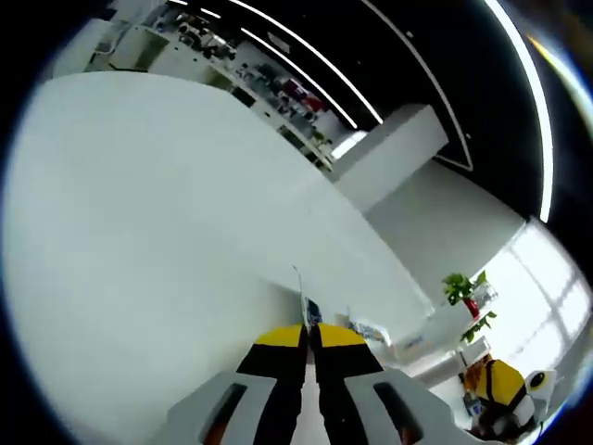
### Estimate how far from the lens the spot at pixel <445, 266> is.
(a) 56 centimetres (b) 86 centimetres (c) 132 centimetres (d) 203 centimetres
d

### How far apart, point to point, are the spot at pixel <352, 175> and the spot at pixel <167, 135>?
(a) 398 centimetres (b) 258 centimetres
b

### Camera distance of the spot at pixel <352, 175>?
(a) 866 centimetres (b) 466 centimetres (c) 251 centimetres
c

